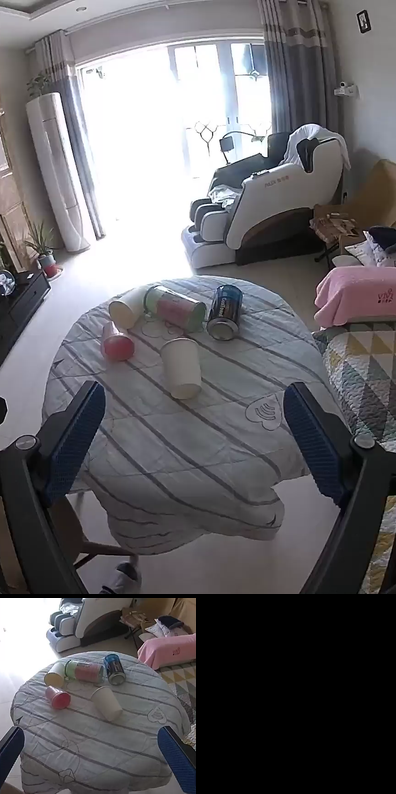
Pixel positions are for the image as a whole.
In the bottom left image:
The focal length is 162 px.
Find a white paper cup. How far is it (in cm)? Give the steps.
Pixel: (106, 703)
Edge pixels: (97, 689), (116, 718)
Size in the image = √((116 − 97)² + (718 − 689)²) = 35 px
Real size ≈ 10.4 cm
Distance = focal length × real size / size in the image = 162 × 10.4 / 35 = 48.1 cm
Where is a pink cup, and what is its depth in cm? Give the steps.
Pixel: (57, 697)
Edge pixels: (45, 694), (69, 704)
Size in the image = √((69 − 45)² + (704 − 694)²) = 26 px
Real size ≈ 8.3 cm
Distance = focal length × real size / size in the image = 162 × 8.3 / 26 = 51.7 cm
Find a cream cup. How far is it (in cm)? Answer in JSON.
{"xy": [55, 674], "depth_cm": 55.2}
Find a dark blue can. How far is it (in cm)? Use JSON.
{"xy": [114, 670], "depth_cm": 56.1}
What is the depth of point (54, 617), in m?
2.125
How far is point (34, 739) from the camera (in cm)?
43.5
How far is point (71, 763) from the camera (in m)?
0.381
